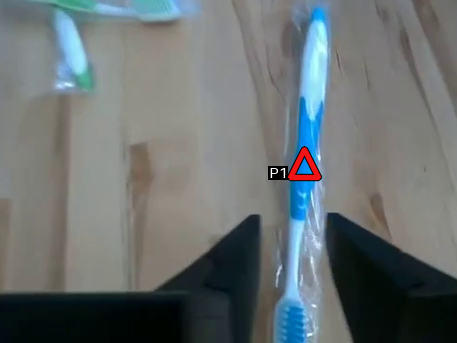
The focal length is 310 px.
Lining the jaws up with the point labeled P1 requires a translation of 6 mm right and 7 mm up.
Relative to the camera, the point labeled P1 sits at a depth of 149 mm.
